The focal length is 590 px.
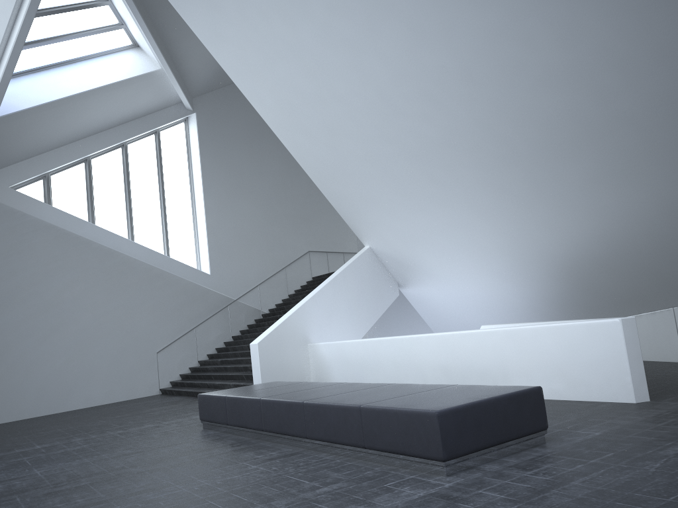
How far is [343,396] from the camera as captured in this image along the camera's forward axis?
7.04 m

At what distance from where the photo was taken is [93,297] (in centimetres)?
1692

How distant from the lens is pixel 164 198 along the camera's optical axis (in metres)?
20.0

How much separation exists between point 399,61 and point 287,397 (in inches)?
226

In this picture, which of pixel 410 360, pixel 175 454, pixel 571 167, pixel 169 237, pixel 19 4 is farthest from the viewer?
pixel 169 237

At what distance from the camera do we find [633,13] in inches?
264

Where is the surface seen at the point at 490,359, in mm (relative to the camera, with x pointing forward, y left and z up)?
(9495, -2447, -1708)

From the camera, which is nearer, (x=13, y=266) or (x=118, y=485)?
(x=118, y=485)

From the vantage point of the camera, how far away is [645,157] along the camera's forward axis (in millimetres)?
8424

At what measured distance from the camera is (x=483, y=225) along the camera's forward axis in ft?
41.9

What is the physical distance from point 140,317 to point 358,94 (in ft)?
34.8

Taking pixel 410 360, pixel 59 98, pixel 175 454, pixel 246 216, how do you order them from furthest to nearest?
pixel 246 216 → pixel 59 98 → pixel 410 360 → pixel 175 454

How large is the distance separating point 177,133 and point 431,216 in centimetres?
1125

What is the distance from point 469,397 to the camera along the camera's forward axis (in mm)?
5738

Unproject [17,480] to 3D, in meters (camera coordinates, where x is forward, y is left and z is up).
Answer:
(7.17, 3.92, -2.77)

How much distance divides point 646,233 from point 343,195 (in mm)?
7762

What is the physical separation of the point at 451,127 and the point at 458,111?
52 centimetres

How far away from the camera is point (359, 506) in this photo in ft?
15.0

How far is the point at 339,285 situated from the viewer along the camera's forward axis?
1589 centimetres

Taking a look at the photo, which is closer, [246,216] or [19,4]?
[19,4]

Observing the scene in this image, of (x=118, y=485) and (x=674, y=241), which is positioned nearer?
(x=118, y=485)

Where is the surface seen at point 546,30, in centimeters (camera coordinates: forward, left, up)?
(756, -267, 288)

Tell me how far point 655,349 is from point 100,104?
15.5 m
